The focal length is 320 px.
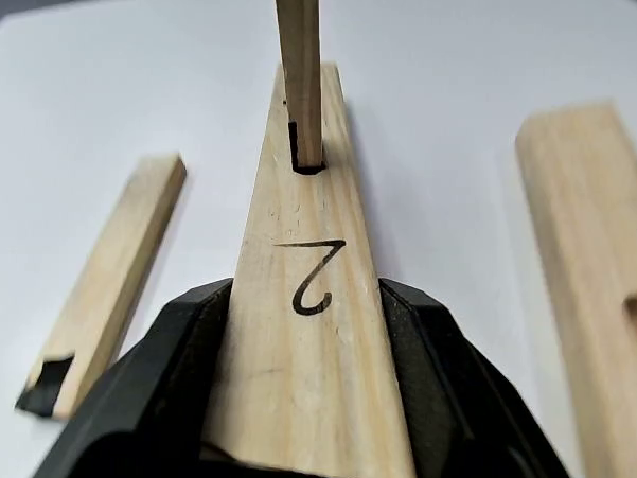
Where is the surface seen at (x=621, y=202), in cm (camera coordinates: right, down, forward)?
(11.8, -1.4, 12.7)

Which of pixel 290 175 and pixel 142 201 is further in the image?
pixel 142 201

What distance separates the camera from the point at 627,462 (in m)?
0.08

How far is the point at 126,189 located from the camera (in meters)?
0.19

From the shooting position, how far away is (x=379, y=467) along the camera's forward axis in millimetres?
60

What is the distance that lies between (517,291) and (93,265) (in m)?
0.19

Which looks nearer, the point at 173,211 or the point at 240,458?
the point at 240,458

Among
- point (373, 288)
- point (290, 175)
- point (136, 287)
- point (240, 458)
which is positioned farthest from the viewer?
point (136, 287)

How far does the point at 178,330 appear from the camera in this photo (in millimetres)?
69

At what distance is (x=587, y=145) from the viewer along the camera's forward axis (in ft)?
0.49

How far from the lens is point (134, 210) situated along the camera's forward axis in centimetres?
17.7

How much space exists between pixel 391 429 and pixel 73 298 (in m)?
0.15

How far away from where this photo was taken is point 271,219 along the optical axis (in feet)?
0.36

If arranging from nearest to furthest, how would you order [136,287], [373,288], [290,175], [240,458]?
1. [240,458]
2. [373,288]
3. [290,175]
4. [136,287]

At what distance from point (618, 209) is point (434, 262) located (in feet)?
0.23

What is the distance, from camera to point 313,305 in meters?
0.09

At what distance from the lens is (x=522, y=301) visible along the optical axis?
12.9cm

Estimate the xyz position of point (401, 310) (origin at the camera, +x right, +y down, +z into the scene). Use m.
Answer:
(0.021, 0.018, 0.080)

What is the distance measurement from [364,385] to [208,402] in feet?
0.12

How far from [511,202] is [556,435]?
0.10 metres

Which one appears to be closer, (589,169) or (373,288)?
(373,288)

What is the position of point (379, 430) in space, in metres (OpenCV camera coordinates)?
(0.013, 0.040, 0.064)

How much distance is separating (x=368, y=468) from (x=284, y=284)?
4.9cm
